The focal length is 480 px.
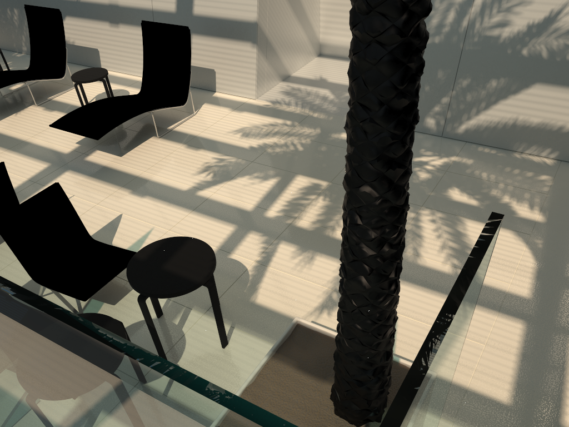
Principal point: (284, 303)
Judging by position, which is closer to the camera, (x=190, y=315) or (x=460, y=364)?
(x=460, y=364)

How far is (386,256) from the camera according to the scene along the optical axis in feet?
6.47

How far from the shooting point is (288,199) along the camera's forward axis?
559 cm

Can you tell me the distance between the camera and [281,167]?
612 centimetres

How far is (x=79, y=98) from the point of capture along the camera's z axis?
24.3 feet

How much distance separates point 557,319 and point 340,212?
2.41m

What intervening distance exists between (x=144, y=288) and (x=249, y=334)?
104 cm

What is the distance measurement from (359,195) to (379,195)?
0.08 m

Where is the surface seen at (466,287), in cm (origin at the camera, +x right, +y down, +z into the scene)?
(26, -2, 68)

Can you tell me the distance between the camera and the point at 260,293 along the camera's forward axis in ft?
14.8

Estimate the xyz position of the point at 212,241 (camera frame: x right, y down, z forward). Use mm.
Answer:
(-762, -664, 5131)

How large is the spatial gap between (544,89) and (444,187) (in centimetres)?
161

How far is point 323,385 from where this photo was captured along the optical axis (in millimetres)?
3028

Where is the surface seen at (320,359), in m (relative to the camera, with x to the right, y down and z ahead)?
(0.23, 0.36, 3.14)

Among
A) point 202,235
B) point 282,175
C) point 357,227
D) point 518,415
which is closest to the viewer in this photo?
point 357,227

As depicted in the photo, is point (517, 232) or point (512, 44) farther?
point (512, 44)

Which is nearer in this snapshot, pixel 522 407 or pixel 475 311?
pixel 522 407

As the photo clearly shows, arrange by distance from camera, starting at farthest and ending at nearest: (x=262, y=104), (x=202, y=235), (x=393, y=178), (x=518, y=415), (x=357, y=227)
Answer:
(x=262, y=104), (x=202, y=235), (x=518, y=415), (x=357, y=227), (x=393, y=178)

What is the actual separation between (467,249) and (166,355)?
3042 millimetres

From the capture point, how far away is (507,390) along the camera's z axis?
3630 mm

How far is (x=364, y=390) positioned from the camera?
256 centimetres

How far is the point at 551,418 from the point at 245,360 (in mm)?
2305

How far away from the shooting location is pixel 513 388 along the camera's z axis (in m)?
3.64
